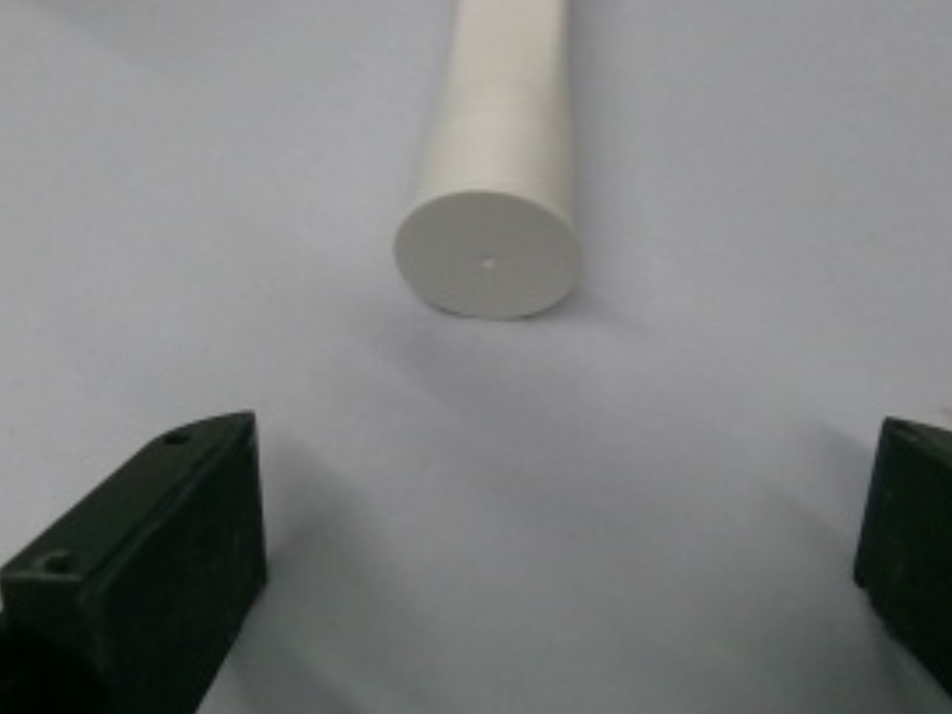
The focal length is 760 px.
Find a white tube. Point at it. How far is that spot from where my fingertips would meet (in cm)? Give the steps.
Where the fingertips would meet: pixel (545, 442), depth ~ 11.2 cm
White tube: pixel (484, 246), depth ~ 10.6 cm
Ahead = object depth - fingertip depth = 10.6 - 11.2 = -0.6 cm
Right of the fingertips ~ -0.9 cm
Down from the fingertips ~ -2.8 cm
Distance = sqrt(ahead**2 + right**2 + down**2) = sqrt((-0.6)**2 + (-0.9)**2 + (-2.8)**2) = 3.0 cm
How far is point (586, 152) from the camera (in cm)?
13.9
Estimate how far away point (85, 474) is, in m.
0.108
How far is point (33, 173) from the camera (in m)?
0.136
